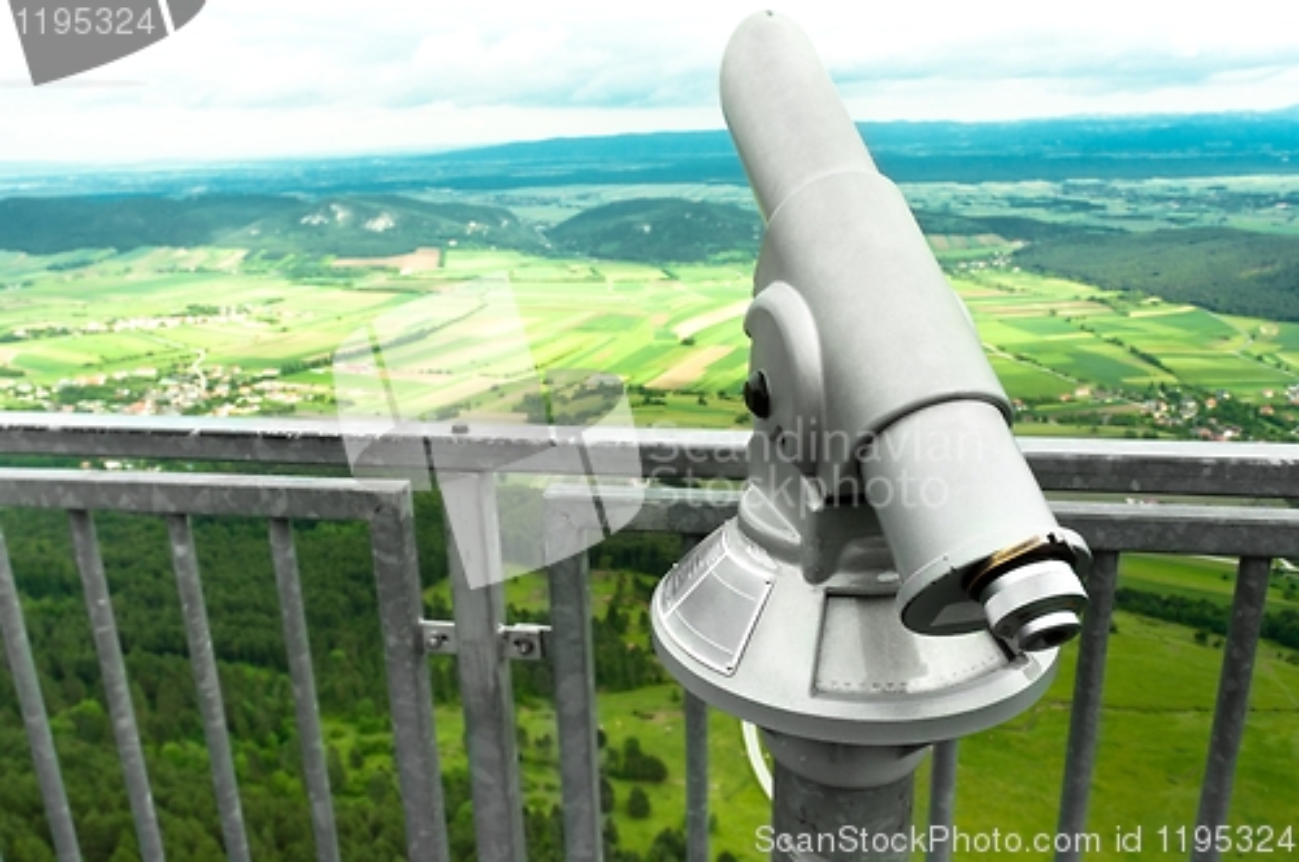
the metal bracket on railing @ [510, 640] compared to the telescope barrel @ [884, 362], nearer:
telescope barrel
the telescope eyepiece @ [1035, 606] width estimate (centimetres):
6.3
the metal bracket on railing @ [510, 640] len (centimetres):
15.2
the telescope eyepiece @ [1035, 606] distance from lens (centimetres):
93.0
the telescope eyepiece @ [1035, 606] to the metal bracket on railing @ [510, 640] straight line (centimetres):
75.9
